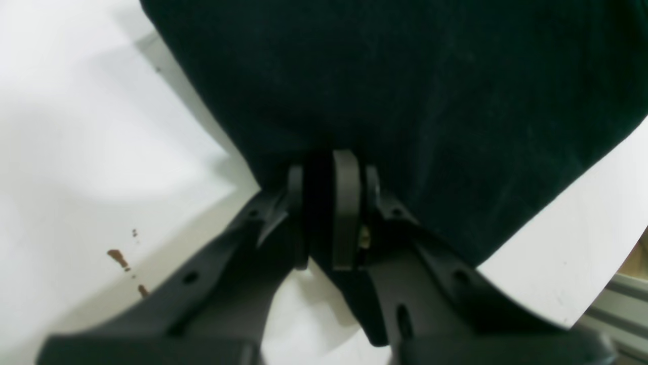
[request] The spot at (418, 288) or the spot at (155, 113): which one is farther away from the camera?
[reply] the spot at (155, 113)
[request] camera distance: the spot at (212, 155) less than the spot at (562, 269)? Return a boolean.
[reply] true
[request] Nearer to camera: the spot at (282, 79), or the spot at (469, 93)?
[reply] the spot at (282, 79)
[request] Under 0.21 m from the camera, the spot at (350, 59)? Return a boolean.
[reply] true
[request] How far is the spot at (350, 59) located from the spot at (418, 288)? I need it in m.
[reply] approximately 0.097 m
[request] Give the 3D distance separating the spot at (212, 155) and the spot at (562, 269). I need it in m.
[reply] approximately 0.215 m
